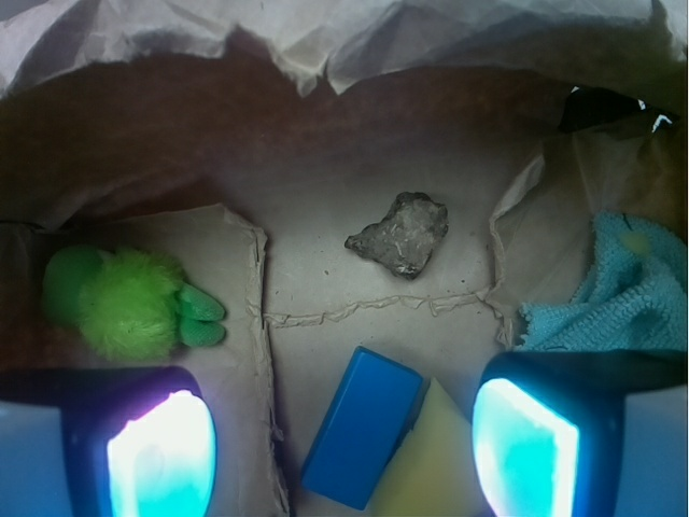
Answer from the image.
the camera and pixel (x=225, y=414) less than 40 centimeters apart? yes
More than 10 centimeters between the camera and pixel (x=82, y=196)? yes
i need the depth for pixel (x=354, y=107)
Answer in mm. ~141 millimeters
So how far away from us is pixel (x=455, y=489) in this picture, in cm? ~13 centimeters
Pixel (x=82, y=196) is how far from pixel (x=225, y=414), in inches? ~5 inches
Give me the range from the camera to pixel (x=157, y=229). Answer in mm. ~166 millimeters
